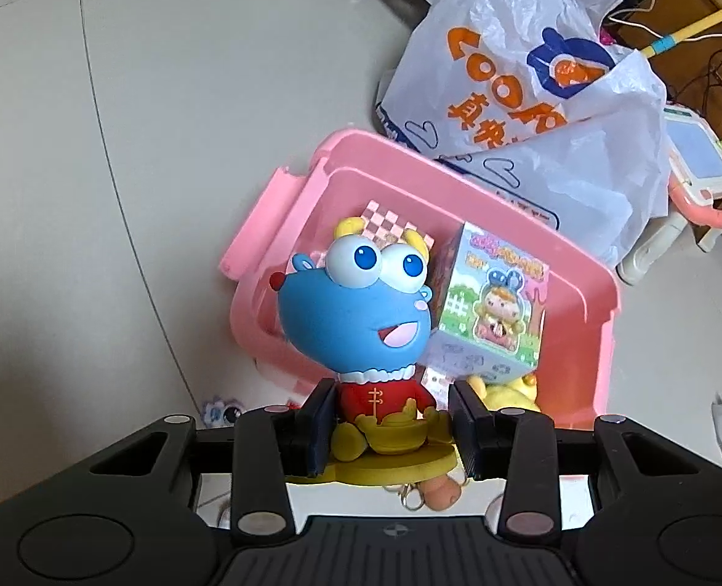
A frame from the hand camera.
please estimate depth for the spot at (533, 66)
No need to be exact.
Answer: 394 mm
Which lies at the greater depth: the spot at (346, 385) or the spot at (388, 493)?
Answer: the spot at (388, 493)
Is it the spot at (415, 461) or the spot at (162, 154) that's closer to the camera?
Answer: the spot at (415, 461)
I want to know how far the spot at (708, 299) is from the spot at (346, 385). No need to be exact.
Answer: 811 mm
